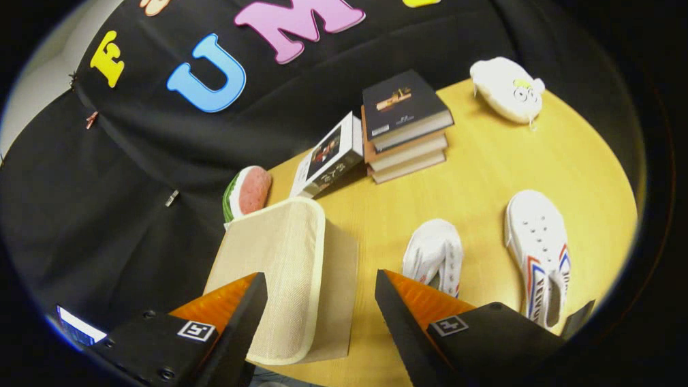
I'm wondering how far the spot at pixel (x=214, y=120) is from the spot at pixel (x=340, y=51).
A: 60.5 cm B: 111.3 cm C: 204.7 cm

A

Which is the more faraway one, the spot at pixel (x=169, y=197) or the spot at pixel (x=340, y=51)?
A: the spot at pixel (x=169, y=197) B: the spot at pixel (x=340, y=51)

A

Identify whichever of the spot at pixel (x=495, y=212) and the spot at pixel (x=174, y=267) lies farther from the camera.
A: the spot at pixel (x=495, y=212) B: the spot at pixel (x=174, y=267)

B

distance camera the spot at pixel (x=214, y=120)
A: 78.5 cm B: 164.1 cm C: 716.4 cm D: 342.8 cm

A

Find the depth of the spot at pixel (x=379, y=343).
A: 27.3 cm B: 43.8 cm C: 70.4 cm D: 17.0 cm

A

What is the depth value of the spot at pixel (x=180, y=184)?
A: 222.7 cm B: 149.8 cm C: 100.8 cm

C

